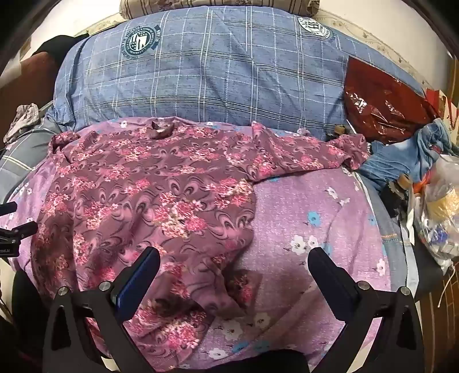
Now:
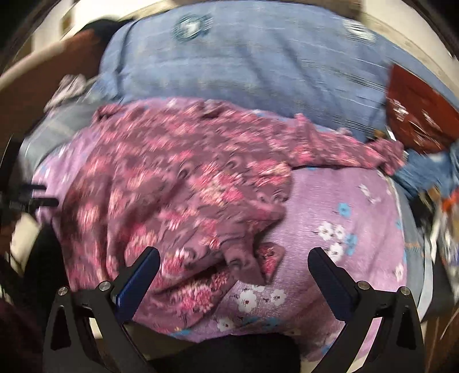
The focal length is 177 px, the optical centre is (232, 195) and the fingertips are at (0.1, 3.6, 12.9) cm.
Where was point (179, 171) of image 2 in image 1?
[136, 205]
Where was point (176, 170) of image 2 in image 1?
[133, 204]
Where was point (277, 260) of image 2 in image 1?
[253, 288]
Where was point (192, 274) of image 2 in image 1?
[170, 319]
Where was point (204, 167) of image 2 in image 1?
[161, 197]
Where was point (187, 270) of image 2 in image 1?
[164, 317]
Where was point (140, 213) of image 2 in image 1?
[105, 257]
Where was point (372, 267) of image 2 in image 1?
[352, 271]
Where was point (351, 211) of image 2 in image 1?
[321, 219]
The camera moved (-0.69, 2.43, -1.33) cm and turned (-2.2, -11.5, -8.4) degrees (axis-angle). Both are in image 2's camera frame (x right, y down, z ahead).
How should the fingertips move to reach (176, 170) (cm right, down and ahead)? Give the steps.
Match in image 1: (133, 204)
Lens distortion: too large to triangulate
Depth by eye ~ 24.1 cm
Right of the camera ~ -7.9 cm
Down from the camera ~ -3.6 cm
From the fingertips = (right, down, depth) - fingertips = (-7.9, -3.6, 24.1) - (0.1, 3.6, 12.9) = (-8.0, -7.2, 11.2) cm
Would the fingertips close on that exact spot? no
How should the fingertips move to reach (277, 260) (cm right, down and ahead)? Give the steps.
Match in image 1: (253, 288)
Lens distortion: too large to triangulate
Depth by eye ~ 17.4 cm
Right of the camera ~ 4.8 cm
Down from the camera ~ 6.9 cm
From the fingertips = (right, down, depth) - fingertips = (4.8, 6.9, 17.4) - (0.1, 3.6, 12.9) = (4.7, 3.3, 4.5) cm
Would the fingertips close on that exact spot? no
